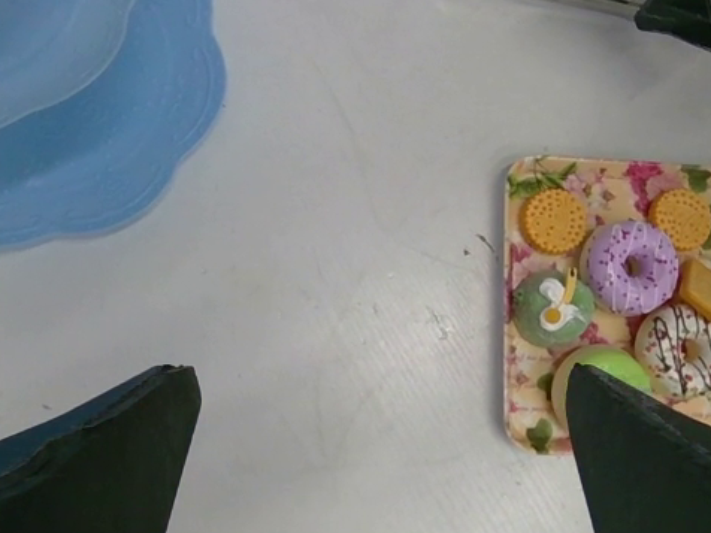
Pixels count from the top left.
[request] Pushing the green donut @ (x=531, y=300) leftward: does that bring it nearer the image centre?
[reply] Yes
[request] Drag the purple donut @ (x=628, y=254) horizontally toward the nearest side edge of the frame. Which of its sides is at the back, left or right?
[reply] Left
